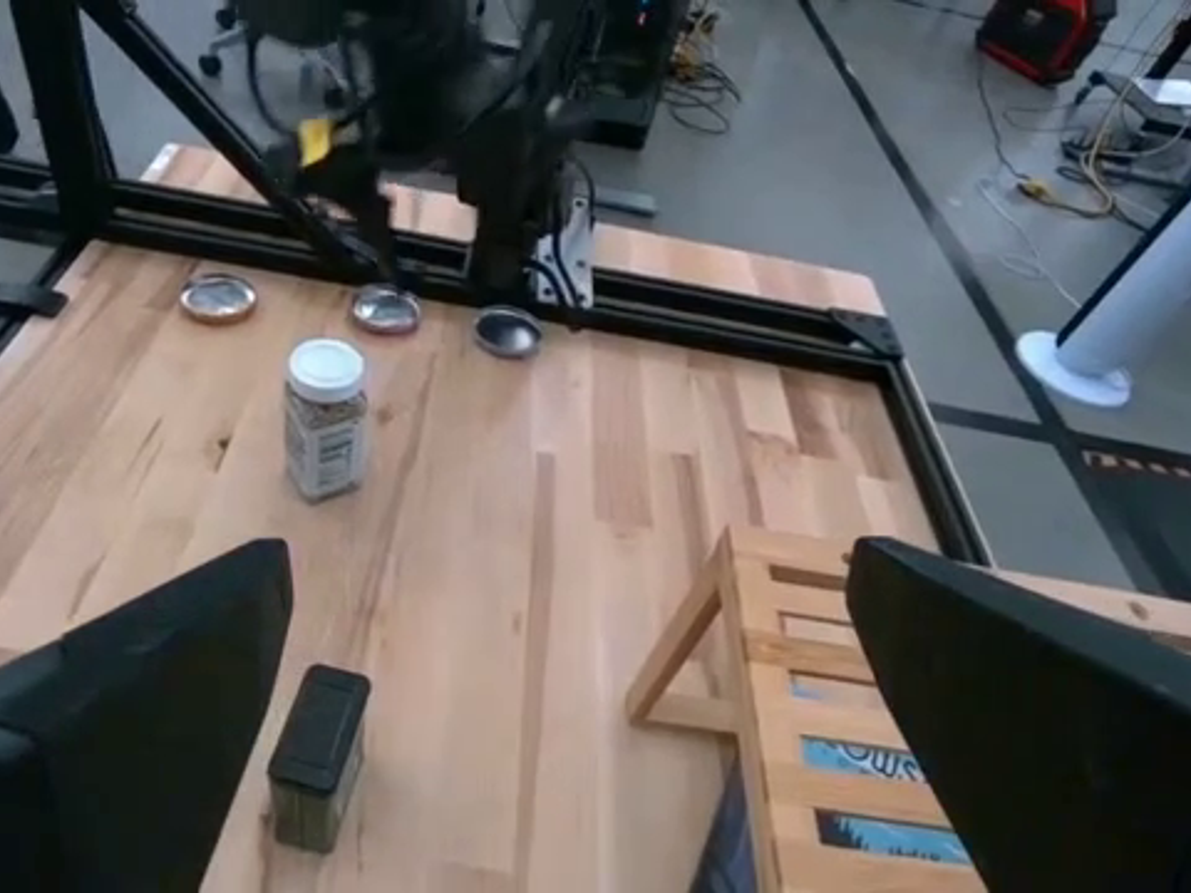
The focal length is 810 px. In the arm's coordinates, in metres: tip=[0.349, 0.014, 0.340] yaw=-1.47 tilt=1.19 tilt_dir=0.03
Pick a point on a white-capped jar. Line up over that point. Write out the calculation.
White-capped jar: pixel (328, 405)
Where the gripper would land: below the image
Gap right in the image ≈ -0.071 m
Gap up in the image ≈ 0.303 m
Image right, in the arm's axes = (cos(yaw), sin(yaw)) = (cos(-1.47), sin(-1.47)) = (0.101, -0.995)
Image up, in the arm's axes = (-sin(yaw), cos(yaw)) = (0.995, 0.101)
Move = gap right × image right + gap up × image up = -0.071 × (0.101, -0.995) + 0.303 × (0.995, 0.101) = (0.294, 0.101) m
New position = tip + move = (0.349, 0.014) + (0.294, 0.101) = (0.643, 0.115) m
Distance to move = √(0.294² + 0.101²) = 0.311 m
Already lined up (within 0.02 m)? 0.311 ≥ 0.02, so no
